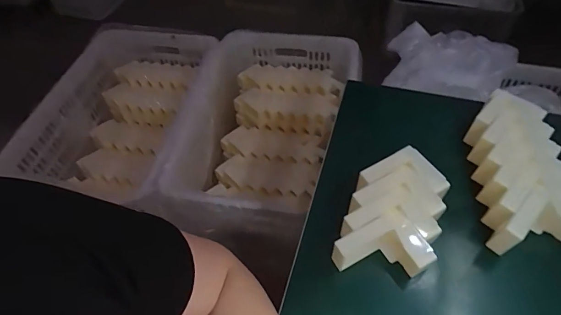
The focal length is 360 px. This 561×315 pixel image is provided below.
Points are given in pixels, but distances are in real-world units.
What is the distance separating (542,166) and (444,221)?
13.7 cm

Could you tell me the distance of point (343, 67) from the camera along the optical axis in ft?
3.282

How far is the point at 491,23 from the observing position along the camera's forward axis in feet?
5.189

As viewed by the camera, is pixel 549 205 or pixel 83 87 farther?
pixel 83 87

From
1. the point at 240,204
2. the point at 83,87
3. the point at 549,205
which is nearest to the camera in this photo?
the point at 549,205

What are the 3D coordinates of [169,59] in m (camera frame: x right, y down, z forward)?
(-0.328, -0.289, 1.061)

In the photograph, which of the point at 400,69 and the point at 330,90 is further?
the point at 330,90

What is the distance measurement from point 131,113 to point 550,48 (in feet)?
6.301

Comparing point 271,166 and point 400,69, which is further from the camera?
point 271,166

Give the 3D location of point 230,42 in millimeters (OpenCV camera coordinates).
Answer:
(-137, -312, 977)

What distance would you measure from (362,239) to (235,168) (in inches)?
20.46

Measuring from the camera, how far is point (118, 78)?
3.389 ft

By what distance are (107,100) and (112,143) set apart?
0.127 meters

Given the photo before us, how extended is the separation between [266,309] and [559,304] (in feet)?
1.212

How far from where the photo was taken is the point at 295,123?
0.943 m

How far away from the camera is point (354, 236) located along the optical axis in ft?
1.363

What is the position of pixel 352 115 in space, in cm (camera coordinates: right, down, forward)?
(13.4, -7.9, 66.7)

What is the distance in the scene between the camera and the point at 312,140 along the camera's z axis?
93.5cm

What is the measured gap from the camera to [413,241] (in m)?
0.416

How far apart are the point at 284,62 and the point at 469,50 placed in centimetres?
48.4

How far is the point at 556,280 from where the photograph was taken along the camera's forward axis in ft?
1.480

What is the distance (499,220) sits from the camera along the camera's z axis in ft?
1.497

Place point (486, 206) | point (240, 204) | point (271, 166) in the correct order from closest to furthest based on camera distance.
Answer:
point (486, 206)
point (240, 204)
point (271, 166)
